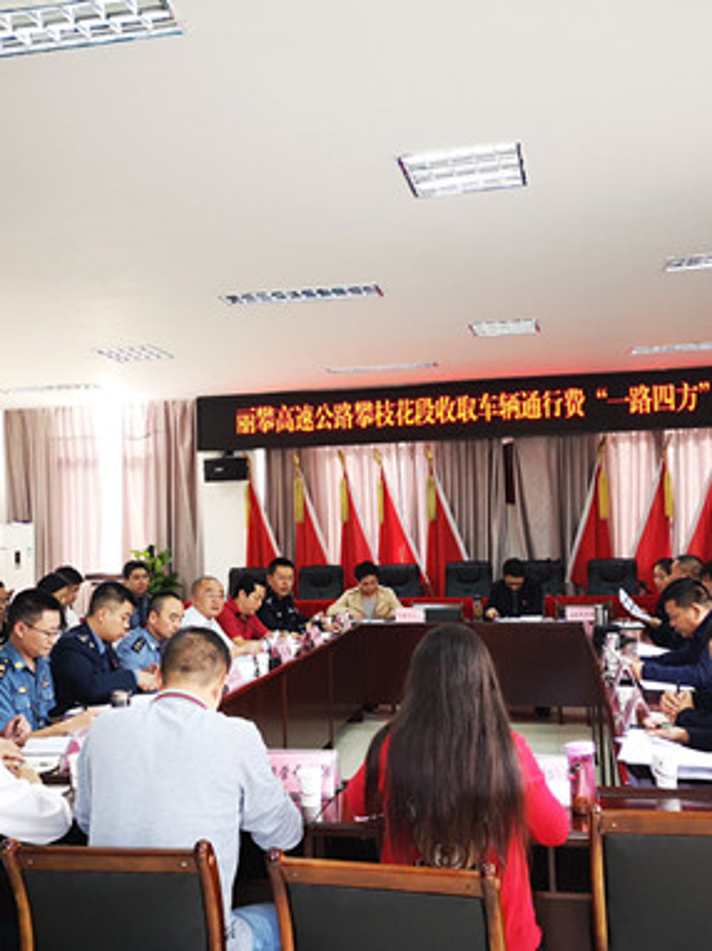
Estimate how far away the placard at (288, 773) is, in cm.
297.9
